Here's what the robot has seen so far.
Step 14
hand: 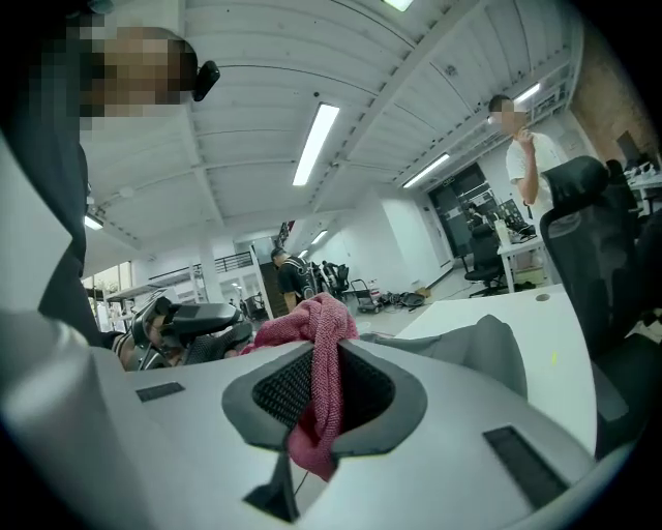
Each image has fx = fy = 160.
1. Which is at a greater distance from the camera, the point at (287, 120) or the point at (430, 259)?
The point at (430, 259).
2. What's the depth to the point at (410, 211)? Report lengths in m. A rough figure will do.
Approximately 3.8 m.
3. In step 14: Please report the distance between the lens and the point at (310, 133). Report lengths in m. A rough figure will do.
Approximately 1.3 m.
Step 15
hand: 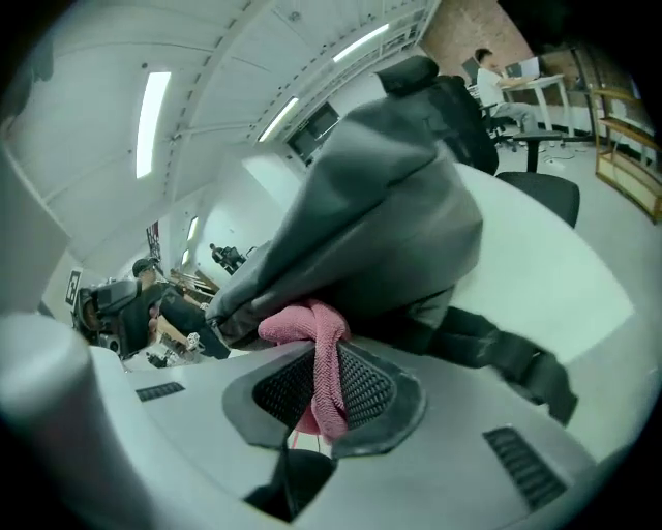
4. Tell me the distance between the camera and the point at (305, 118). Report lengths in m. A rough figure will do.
Approximately 3.6 m.
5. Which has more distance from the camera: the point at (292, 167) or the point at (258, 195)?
The point at (292, 167).
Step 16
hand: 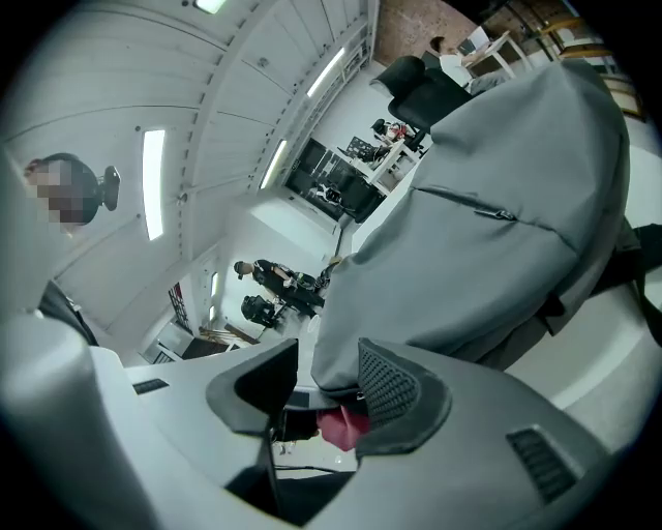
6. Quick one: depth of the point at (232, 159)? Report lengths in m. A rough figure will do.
Approximately 2.3 m.
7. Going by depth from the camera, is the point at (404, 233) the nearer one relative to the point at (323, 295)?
Yes.
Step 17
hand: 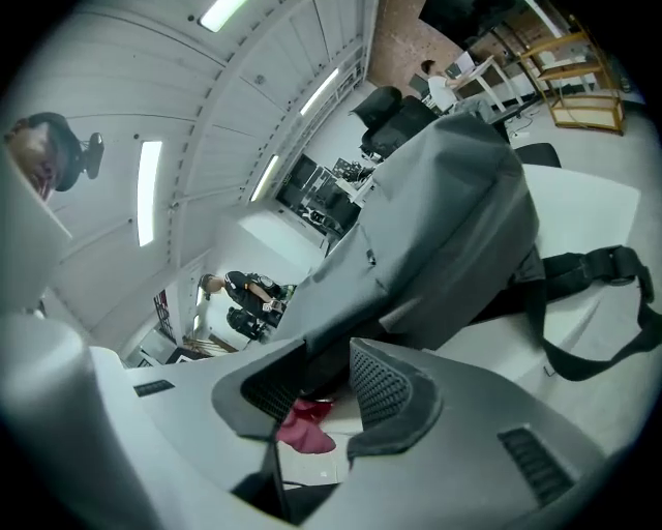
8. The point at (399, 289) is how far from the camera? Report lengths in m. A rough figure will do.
Approximately 0.1 m.
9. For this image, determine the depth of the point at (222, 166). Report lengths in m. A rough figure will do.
Approximately 2.3 m.
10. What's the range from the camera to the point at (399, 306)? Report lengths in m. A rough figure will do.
Approximately 0.1 m.
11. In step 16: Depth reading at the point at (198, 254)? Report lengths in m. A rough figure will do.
Approximately 2.9 m.
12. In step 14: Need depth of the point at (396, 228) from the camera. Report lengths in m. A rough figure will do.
Approximately 3.4 m.
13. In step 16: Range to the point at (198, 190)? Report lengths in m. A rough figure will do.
Approximately 2.0 m.
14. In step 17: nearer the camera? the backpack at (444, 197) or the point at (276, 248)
The backpack at (444, 197).
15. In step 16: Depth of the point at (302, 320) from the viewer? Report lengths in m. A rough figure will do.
Approximately 3.4 m.
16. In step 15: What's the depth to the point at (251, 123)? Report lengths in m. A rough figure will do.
Approximately 2.6 m.
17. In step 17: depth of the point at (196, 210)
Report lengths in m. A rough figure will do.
Approximately 2.4 m.
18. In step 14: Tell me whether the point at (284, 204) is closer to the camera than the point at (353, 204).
Yes.
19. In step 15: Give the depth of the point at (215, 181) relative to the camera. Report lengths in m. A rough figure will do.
Approximately 3.2 m.
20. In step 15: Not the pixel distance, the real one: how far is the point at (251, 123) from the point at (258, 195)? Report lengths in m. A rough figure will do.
Approximately 1.7 m.
